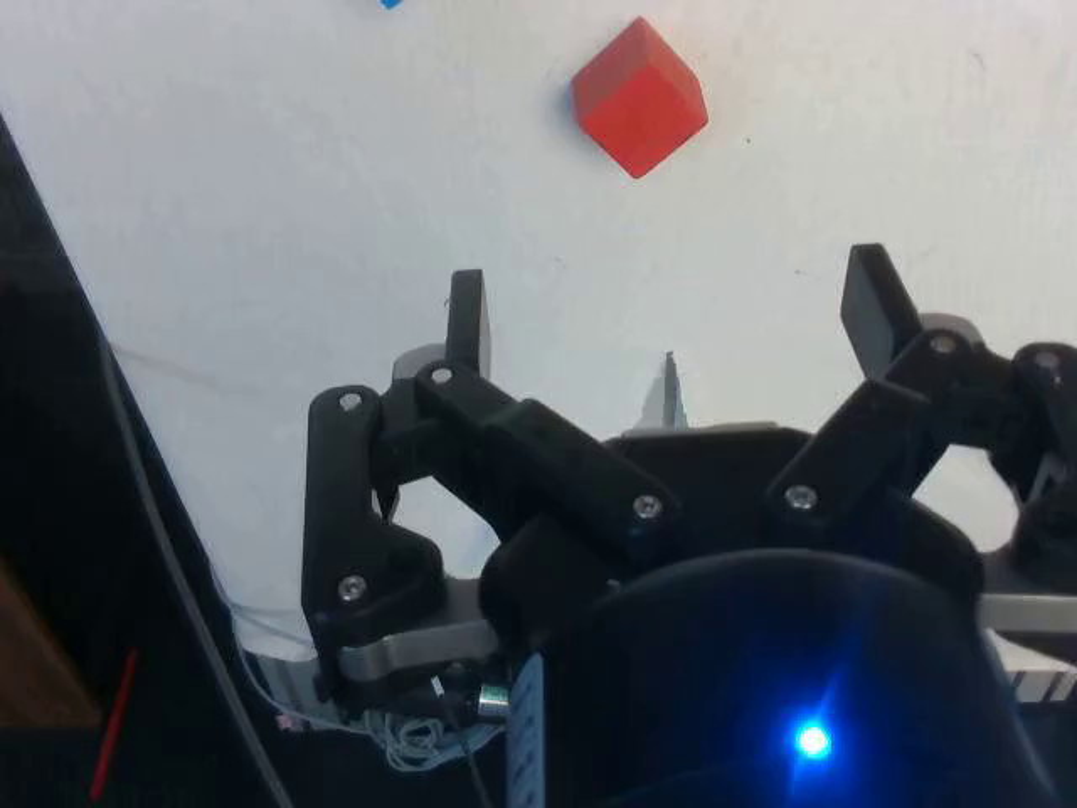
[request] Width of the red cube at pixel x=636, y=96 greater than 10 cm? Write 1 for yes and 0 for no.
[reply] 0
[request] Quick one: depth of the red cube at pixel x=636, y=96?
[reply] 51 cm or so.
